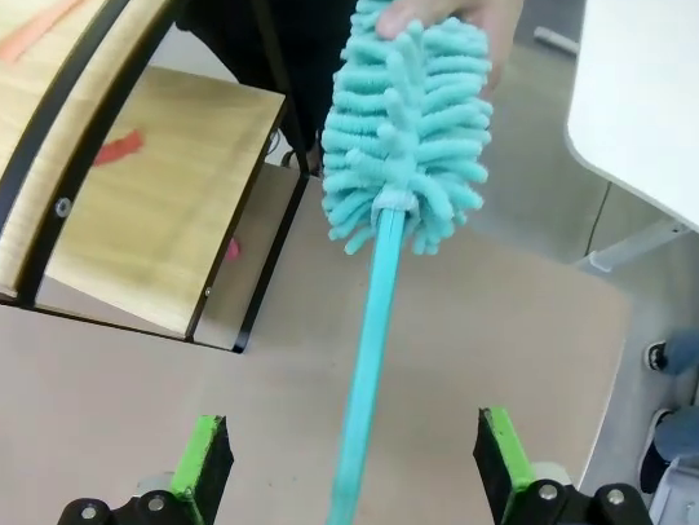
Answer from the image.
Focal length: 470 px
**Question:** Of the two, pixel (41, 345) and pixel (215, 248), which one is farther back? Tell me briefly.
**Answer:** Probably pixel (41, 345).

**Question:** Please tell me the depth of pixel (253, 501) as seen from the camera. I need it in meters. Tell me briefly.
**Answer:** Roughly 0.437 metres.

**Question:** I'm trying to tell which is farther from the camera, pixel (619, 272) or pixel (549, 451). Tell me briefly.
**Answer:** Pixel (619, 272).

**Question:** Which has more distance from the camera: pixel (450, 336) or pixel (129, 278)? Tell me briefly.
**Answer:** Pixel (450, 336), it's more distant.

